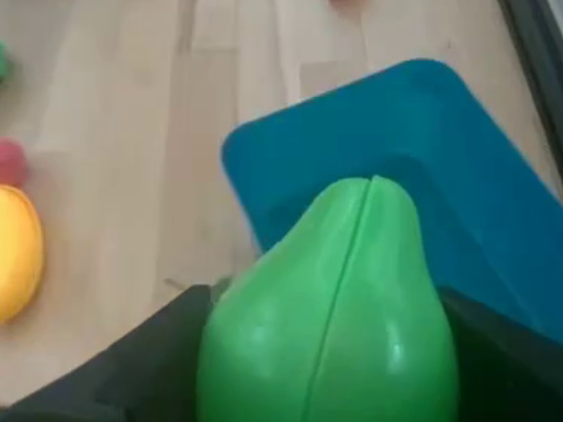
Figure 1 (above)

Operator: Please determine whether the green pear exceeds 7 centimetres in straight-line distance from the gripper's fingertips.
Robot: No
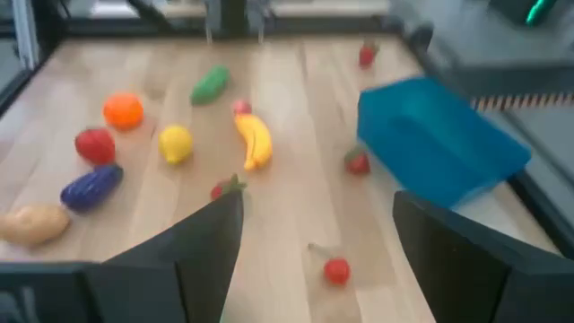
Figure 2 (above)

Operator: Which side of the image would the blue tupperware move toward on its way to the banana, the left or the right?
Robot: Left
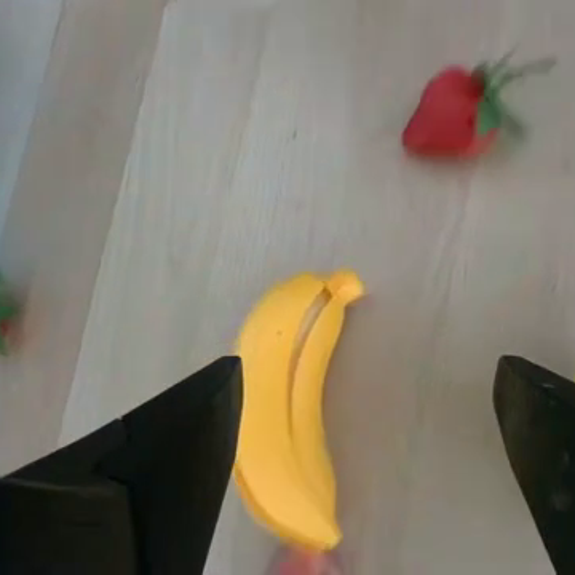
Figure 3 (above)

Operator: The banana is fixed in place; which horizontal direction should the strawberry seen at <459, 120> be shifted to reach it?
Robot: Left
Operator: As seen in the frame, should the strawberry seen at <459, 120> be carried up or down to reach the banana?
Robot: Down
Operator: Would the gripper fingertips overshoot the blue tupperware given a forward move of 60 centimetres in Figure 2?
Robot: Yes
